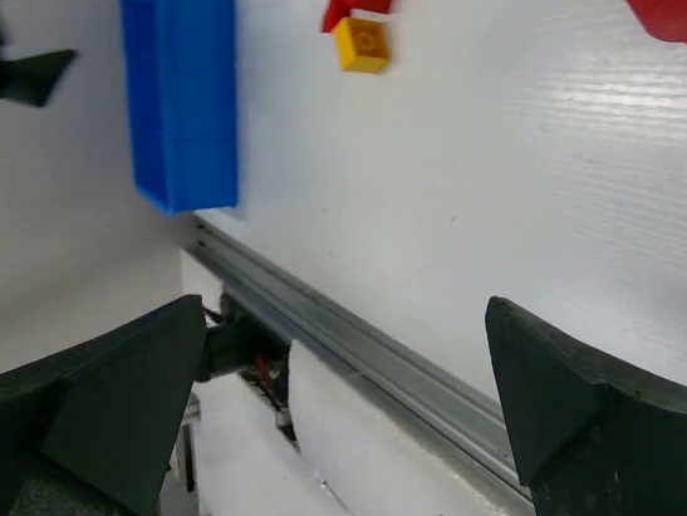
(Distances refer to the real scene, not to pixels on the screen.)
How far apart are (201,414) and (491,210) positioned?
78.8cm

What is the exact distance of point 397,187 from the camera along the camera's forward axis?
0.364 m

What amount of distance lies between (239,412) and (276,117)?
45.1 centimetres

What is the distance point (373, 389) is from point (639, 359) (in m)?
0.248

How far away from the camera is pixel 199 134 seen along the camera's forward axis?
57.3 centimetres

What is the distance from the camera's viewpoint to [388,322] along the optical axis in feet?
1.303

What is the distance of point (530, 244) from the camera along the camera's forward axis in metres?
0.273

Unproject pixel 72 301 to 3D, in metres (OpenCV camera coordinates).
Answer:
(-0.422, 0.068, 0.781)

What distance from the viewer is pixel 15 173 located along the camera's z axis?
2.287 ft

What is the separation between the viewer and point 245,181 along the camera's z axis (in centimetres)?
60.1

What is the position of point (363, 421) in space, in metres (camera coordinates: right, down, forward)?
(0.018, 0.144, 0.438)

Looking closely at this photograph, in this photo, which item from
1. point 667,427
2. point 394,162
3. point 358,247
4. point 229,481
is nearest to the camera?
point 667,427

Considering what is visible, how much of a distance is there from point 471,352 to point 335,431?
0.212 m

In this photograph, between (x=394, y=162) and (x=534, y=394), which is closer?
(x=534, y=394)

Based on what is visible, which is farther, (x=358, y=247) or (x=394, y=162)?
(x=358, y=247)

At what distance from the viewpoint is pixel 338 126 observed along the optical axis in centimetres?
41.8

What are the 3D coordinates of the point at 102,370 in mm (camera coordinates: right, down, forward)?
(-45, 21, 94)

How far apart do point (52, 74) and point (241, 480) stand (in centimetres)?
61.5

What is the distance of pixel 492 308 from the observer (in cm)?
14.4

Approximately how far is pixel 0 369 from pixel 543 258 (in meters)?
0.808

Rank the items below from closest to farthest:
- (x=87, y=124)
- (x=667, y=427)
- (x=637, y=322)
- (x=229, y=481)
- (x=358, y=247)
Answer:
1. (x=667, y=427)
2. (x=637, y=322)
3. (x=358, y=247)
4. (x=87, y=124)
5. (x=229, y=481)

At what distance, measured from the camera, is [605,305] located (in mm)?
241

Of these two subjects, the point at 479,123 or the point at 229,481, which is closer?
the point at 479,123
